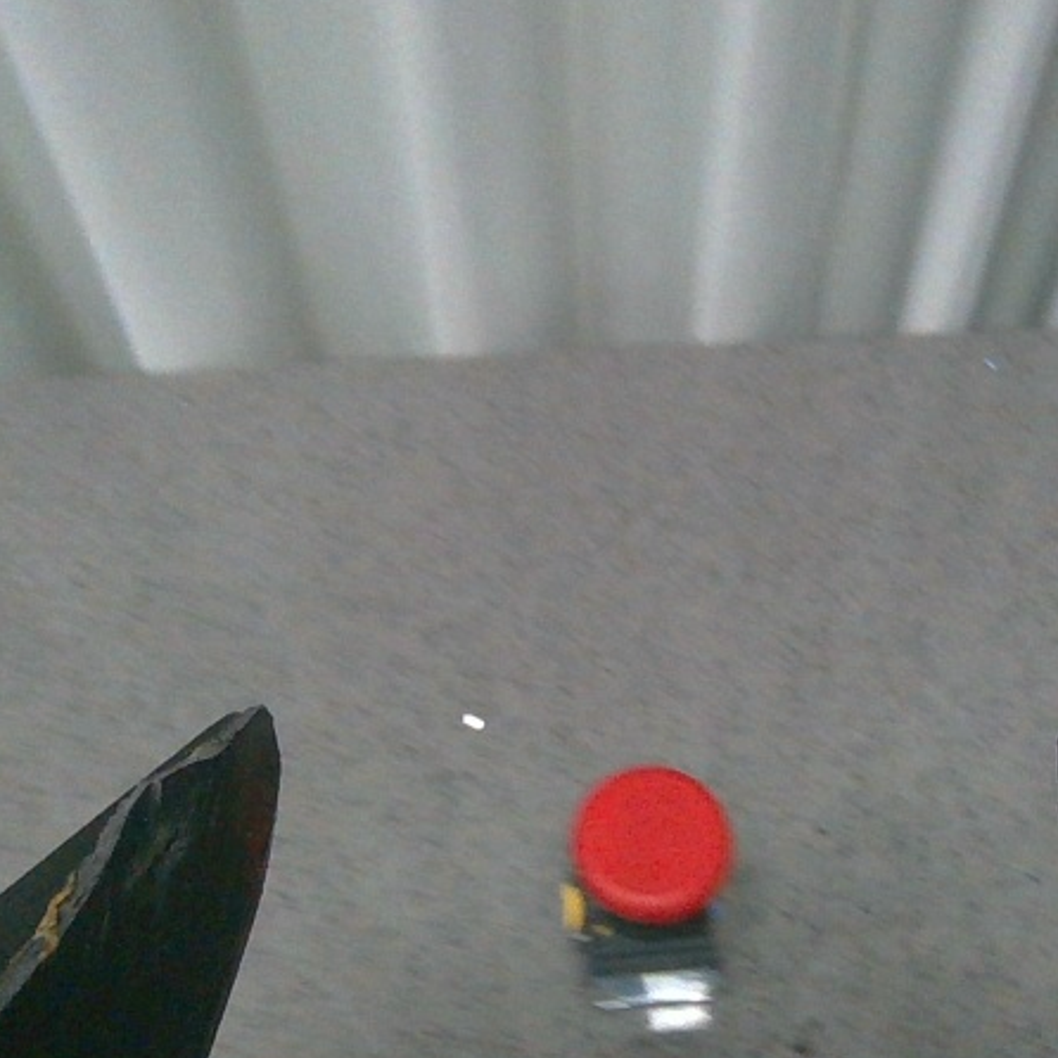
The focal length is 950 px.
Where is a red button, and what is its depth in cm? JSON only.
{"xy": [653, 843], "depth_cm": 22.1}
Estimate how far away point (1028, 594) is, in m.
0.380
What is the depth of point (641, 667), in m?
0.356
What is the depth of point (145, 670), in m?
0.361
